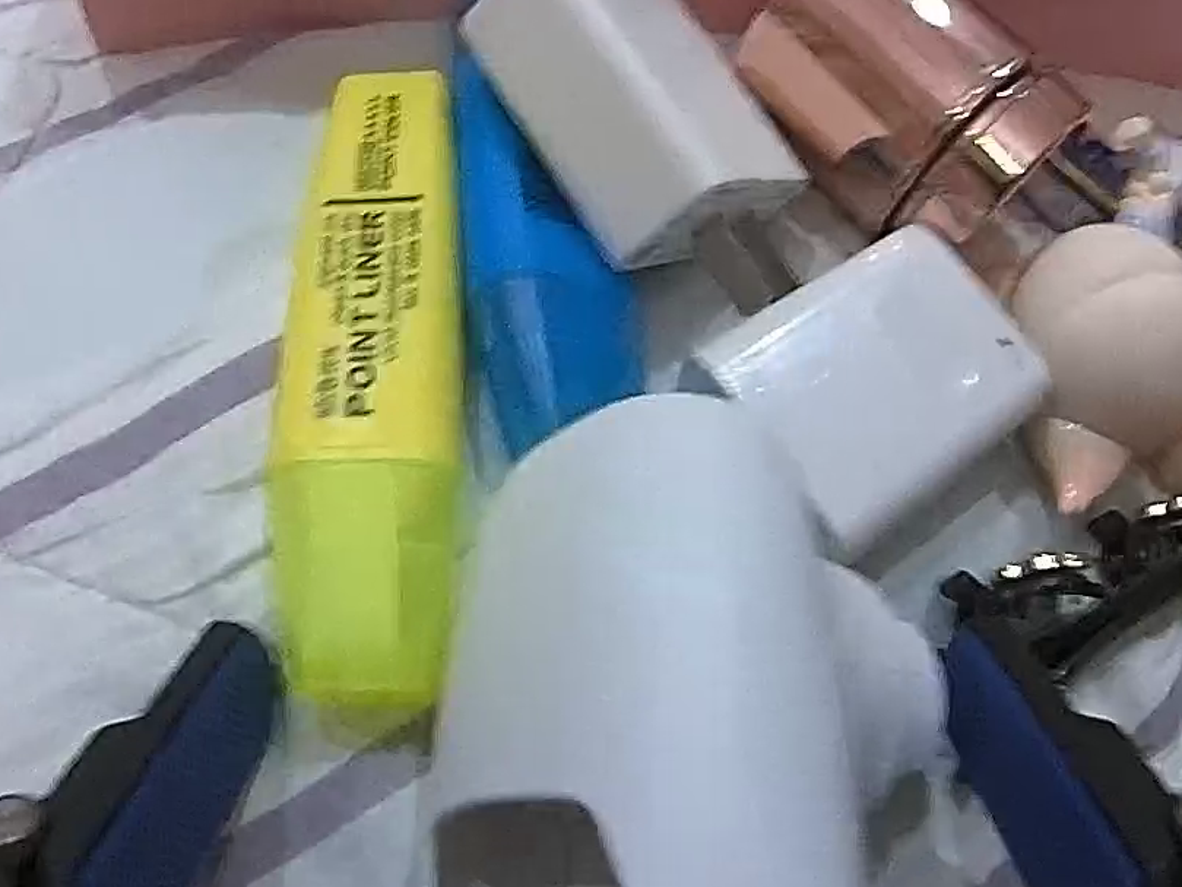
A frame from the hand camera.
### How much is the width of the yellow highlighter at [365, 406]?
[A] 0.8 centimeters
[B] 4.3 centimeters
[C] 1.4 centimeters
[D] 2.5 centimeters
[D]

### What's the depth to the yellow highlighter at [365, 406]?
[A] 6.9 centimeters
[B] 11.4 centimeters
[B]

